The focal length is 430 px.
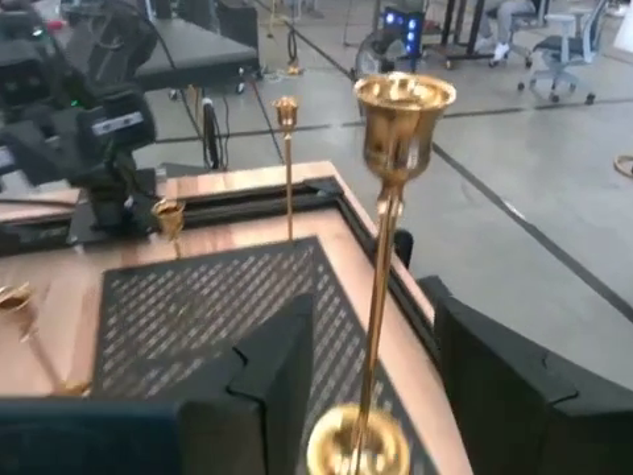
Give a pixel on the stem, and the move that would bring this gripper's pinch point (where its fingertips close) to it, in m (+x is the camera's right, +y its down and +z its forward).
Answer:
(379,285), offset (0.011, 0.001, 0.071)

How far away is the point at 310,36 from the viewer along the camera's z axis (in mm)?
4696

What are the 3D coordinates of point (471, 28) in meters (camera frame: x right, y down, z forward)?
(1.456, -1.959, 3.941)

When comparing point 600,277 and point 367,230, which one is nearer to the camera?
point 367,230

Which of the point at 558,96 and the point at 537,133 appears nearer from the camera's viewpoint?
the point at 537,133

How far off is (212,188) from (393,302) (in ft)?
1.35

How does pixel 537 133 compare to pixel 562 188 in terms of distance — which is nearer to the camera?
pixel 562 188

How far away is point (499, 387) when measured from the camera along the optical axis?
0.07 m

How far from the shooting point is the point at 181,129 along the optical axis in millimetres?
3016

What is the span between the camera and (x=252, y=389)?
6.1 centimetres

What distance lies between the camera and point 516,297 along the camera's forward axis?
175.0 cm

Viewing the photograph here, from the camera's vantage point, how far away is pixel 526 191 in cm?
240.2

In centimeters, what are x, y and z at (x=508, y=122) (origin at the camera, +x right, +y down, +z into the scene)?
(145.2, -87.1, 316.6)

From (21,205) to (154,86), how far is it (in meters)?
0.38

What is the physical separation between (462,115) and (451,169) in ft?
2.87

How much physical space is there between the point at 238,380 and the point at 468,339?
0.140 ft

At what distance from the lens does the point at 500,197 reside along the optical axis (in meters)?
2.36

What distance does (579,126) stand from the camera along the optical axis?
3154 millimetres
